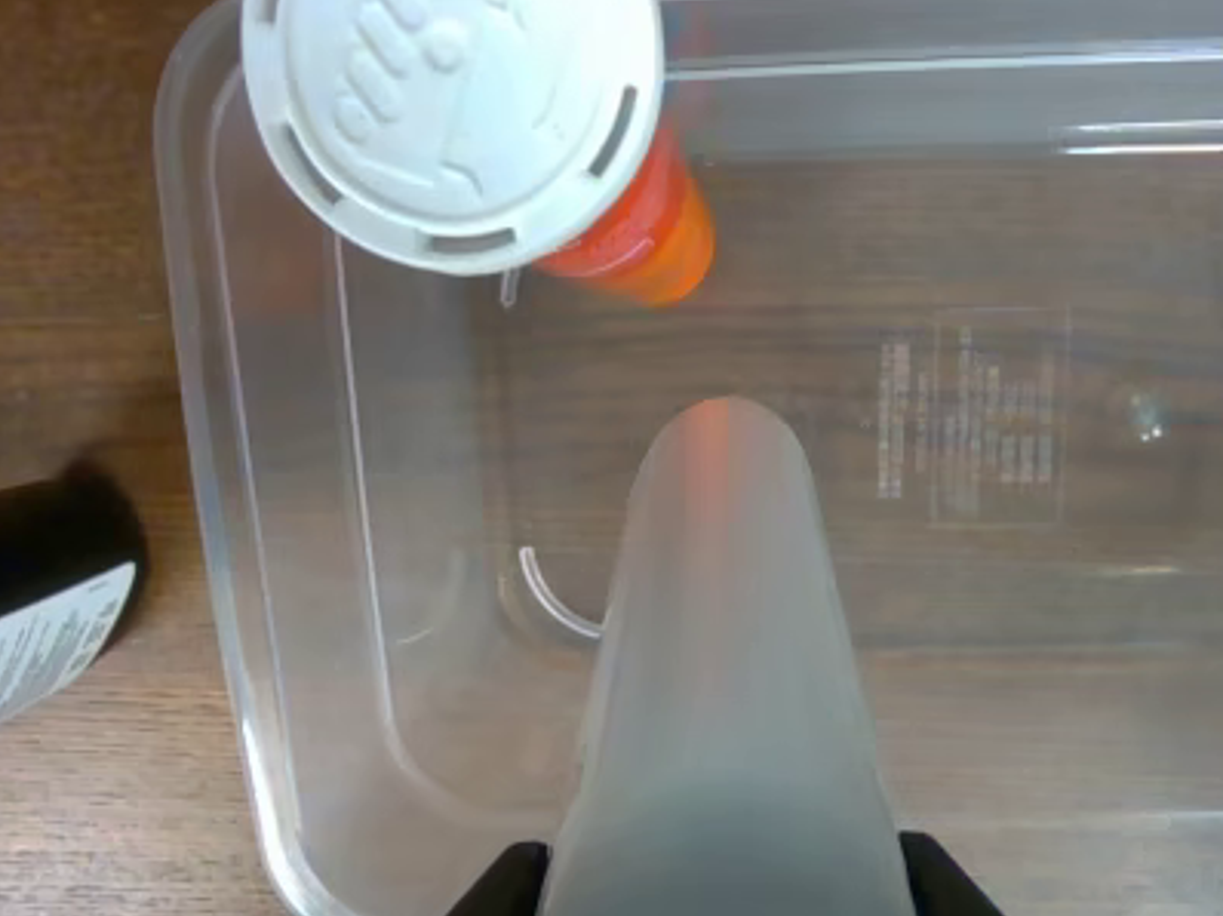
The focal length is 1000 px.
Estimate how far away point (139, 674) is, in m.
0.24
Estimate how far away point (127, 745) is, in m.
0.25
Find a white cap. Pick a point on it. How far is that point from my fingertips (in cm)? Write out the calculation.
Where the fingertips would meet: pixel (722, 890), depth ≈ 9.5 cm
White cap: pixel (453, 93), depth ≈ 7.8 cm
Ahead = object depth - fingertip depth = 7.8 - 9.5 = -1.7 cm
Right of the fingertips ≈ -2.1 cm
Down from the fingertips ≈ -6.9 cm
Distance = √(ahead² + right² + down²) = √((-1.7)² + (-2.1)² + (-6.9)²) = 7.4 cm
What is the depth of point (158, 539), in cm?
23.6
